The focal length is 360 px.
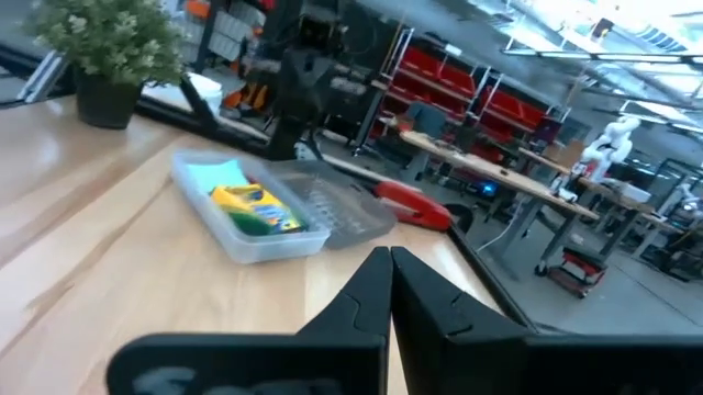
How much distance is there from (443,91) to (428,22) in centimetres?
97.9

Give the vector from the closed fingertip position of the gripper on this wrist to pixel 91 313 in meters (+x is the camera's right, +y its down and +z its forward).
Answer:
(-0.199, 0.064, 0.144)

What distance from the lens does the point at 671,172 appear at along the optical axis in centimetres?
435.1

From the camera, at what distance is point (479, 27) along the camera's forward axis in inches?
185.95

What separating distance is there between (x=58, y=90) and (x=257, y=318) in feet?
1.754

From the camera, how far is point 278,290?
35.9 centimetres

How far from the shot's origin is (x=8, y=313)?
23.0 cm

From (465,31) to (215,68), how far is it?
139.06 inches

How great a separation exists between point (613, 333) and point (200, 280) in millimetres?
3440

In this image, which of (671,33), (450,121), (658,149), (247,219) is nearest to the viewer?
(247,219)

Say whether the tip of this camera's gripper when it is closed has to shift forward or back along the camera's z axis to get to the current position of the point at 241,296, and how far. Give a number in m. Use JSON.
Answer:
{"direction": "forward", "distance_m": 0.220}

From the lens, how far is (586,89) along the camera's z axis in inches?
191.42

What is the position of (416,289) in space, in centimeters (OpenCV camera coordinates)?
(1.4, 1.9, 7.6)

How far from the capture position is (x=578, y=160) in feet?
10.466

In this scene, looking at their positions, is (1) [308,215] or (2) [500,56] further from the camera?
(2) [500,56]

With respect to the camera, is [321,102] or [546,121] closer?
[321,102]

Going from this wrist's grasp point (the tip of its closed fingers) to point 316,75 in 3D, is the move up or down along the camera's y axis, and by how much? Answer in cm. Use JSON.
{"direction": "up", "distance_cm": 17.8}

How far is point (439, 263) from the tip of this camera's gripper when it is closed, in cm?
49.1

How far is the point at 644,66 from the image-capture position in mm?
4494

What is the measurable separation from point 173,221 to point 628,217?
13.582 ft

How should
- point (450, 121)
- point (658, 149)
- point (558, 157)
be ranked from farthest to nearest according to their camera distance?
point (658, 149), point (558, 157), point (450, 121)

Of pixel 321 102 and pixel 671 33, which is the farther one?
pixel 671 33

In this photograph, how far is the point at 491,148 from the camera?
159.12 inches

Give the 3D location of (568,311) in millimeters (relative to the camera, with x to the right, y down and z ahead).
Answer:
(1736, 899, 2832)

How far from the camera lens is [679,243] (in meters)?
4.552

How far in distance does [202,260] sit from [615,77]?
600.8 centimetres

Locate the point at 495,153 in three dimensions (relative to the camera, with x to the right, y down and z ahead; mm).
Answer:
(1646, -534, 4069)
